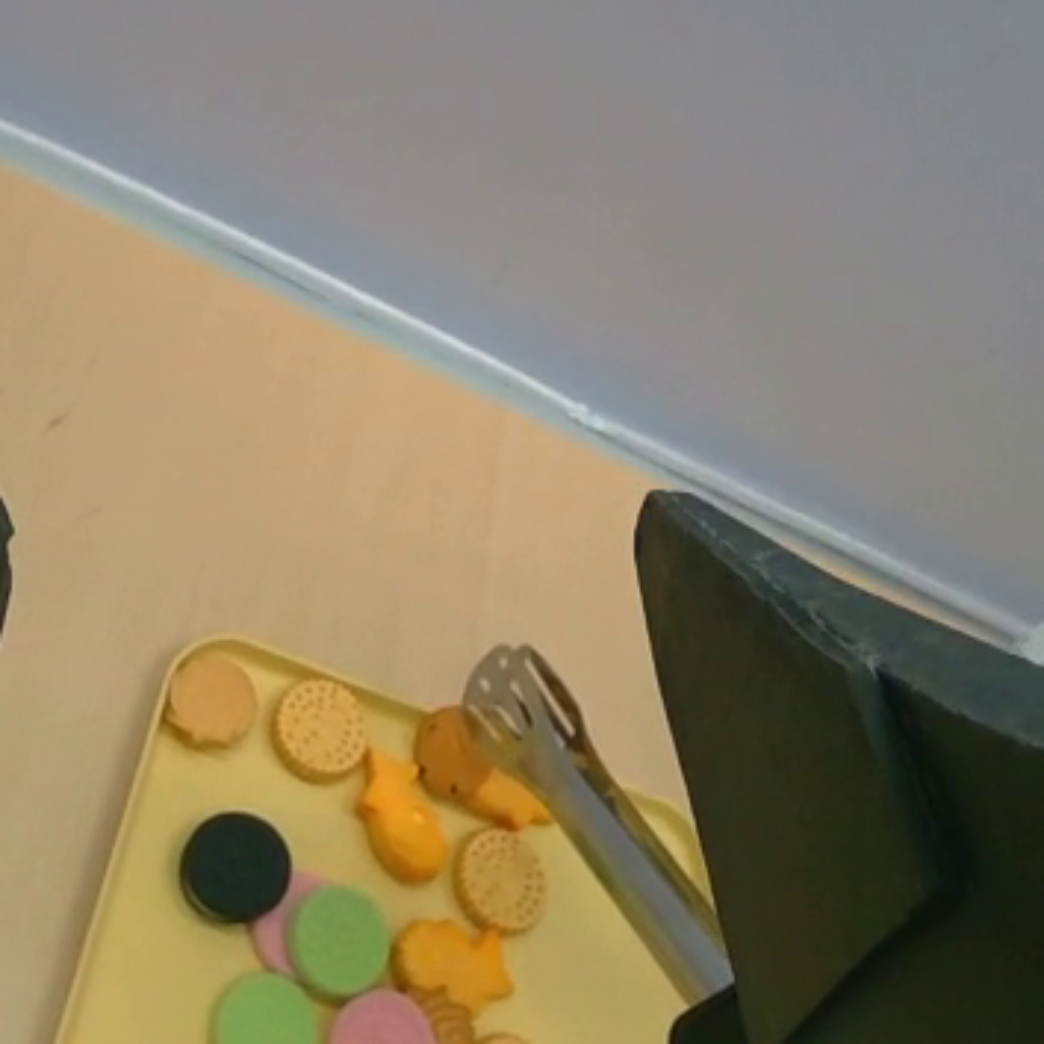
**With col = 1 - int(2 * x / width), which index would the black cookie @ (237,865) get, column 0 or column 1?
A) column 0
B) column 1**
B) column 1

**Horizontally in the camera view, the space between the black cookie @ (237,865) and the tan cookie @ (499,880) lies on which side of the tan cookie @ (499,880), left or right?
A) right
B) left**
B) left

